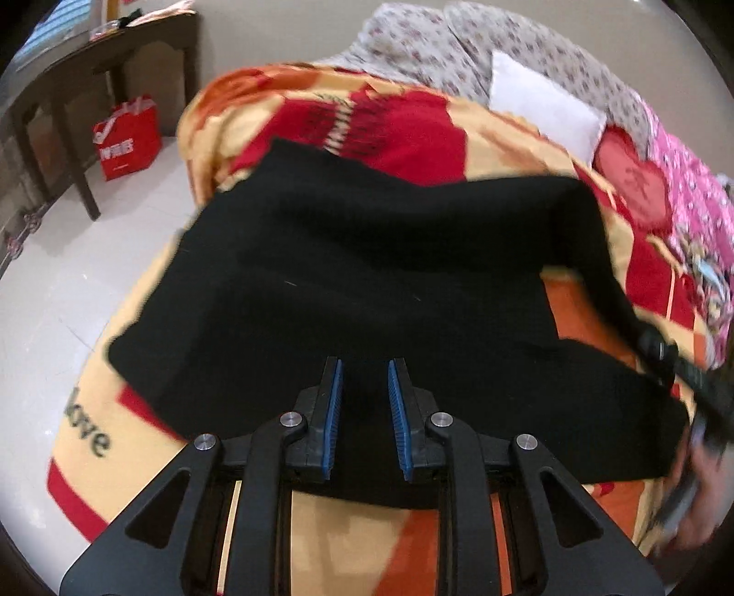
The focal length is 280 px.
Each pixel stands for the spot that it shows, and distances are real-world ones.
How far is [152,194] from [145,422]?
1254 mm

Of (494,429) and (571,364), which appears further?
(571,364)

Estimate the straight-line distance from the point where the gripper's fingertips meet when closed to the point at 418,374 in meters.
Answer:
0.035

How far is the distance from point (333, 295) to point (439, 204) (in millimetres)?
93

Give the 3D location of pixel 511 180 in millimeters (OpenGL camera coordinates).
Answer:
(113, 92, -181)

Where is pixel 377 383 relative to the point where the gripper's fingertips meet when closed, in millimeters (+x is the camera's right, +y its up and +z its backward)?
(7, -8, -11)

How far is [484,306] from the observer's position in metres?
0.182

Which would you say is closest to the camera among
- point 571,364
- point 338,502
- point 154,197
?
point 338,502

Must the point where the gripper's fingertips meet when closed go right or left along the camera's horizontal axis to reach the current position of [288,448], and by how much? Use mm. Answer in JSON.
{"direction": "left", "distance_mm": 20}

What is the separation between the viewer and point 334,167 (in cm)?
21.3

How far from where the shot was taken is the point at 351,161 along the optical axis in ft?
0.721

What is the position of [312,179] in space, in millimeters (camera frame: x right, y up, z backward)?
(-38, 90, -196)

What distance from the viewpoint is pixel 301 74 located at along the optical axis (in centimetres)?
36.9

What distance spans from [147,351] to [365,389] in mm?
129

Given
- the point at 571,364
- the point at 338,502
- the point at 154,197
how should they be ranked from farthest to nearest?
1. the point at 154,197
2. the point at 571,364
3. the point at 338,502

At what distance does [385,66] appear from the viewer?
0.636 meters

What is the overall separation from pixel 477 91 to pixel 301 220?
0.767 m

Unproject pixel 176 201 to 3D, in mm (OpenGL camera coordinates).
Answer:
(-762, 403, -920)

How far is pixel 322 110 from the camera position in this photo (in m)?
0.246

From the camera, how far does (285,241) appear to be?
173mm

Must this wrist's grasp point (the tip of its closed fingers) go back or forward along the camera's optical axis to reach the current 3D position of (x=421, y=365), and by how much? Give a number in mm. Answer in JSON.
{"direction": "forward", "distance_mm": 20}

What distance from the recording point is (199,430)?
0.384ft

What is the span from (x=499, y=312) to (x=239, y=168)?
0.907 feet

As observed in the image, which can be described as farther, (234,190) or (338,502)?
(234,190)

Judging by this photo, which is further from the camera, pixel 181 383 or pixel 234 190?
pixel 234 190

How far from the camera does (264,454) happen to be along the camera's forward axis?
6.1cm

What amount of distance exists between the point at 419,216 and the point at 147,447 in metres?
0.220
